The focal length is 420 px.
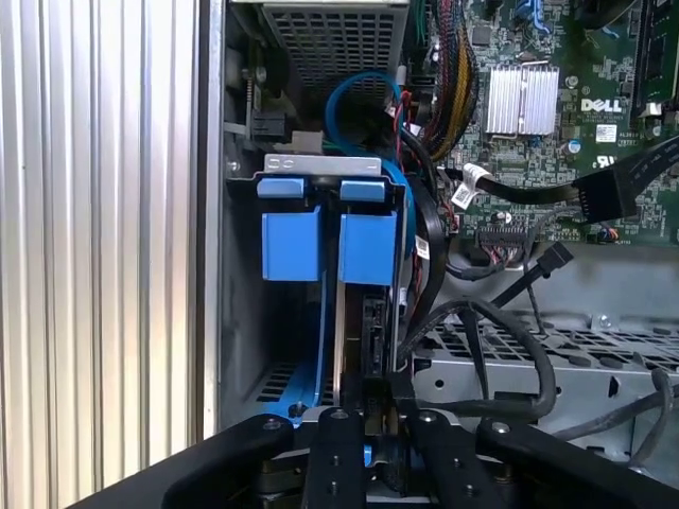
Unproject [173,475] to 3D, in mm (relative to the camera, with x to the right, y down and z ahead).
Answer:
(-35, 45, 86)

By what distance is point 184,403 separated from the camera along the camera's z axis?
33.5 centimetres

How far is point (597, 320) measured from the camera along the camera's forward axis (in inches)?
11.83

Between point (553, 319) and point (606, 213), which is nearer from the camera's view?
point (606, 213)

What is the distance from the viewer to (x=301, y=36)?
16.8 centimetres

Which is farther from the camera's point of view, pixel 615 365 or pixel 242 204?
pixel 615 365

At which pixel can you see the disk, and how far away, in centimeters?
(368, 249), 15.9 centimeters

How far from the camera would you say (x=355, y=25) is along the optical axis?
157 millimetres

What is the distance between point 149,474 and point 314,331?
0.727 ft

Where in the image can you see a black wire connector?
(373, 334)

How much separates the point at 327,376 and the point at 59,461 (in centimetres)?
28.6

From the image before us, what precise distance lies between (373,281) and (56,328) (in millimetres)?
301

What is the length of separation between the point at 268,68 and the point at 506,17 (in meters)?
0.18

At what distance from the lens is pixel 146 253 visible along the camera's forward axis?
1.068 ft

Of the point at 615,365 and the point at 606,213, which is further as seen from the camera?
the point at 615,365

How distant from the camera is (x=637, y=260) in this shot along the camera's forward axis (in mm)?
294

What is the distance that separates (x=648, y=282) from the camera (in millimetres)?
296

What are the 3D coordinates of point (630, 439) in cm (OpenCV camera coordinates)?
(14.3, 8.9, 20.5)

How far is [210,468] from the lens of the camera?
9.1cm

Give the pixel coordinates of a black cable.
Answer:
(536, 362)
